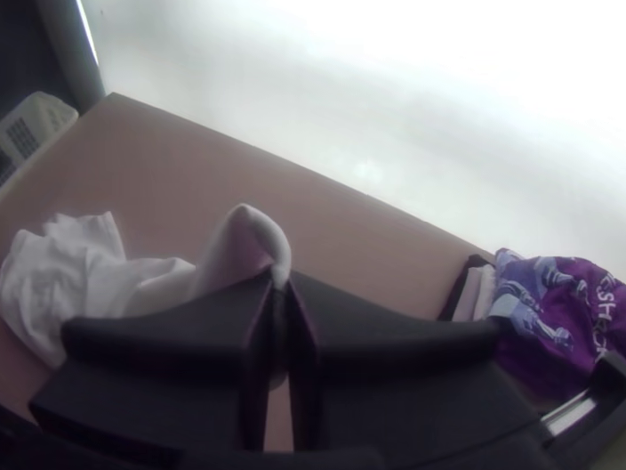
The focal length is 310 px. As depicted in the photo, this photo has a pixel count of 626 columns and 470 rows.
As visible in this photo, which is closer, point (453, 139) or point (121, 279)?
point (121, 279)

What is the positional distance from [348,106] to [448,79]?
0.633ft

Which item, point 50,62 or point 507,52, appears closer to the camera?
point 507,52

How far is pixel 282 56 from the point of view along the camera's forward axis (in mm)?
487

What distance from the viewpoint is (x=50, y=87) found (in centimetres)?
101.2

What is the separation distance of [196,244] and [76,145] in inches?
16.56

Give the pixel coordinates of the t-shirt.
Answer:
[242, 235]

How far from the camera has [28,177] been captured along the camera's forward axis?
45.8 centimetres

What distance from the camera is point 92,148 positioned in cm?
50.8

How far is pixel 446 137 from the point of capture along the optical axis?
46.5 cm

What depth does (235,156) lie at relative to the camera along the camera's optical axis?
0.510m

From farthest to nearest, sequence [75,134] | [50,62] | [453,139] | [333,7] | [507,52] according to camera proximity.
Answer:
1. [50,62]
2. [75,134]
3. [453,139]
4. [333,7]
5. [507,52]

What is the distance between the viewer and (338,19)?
1.271 ft

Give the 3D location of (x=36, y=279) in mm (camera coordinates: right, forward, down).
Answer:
(-379, 292, 79)

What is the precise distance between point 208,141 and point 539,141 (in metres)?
0.584

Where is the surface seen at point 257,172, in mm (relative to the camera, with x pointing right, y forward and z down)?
(-92, 494, -104)

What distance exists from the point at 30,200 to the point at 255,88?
55.0 cm

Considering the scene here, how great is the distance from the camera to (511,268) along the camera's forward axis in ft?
0.981
